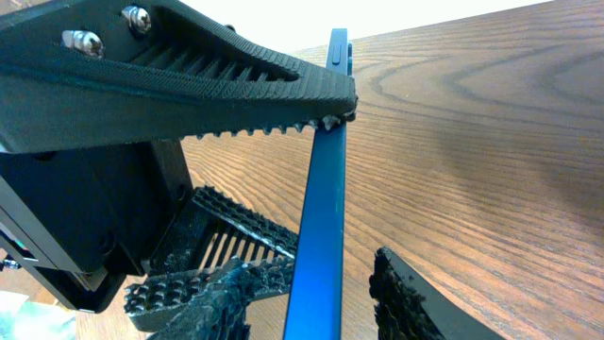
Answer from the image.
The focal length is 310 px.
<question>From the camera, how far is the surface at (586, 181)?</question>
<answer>22.8 centimeters</answer>
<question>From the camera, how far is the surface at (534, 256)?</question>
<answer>22.5 centimeters</answer>
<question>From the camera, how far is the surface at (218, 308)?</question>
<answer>6.7 centimeters</answer>
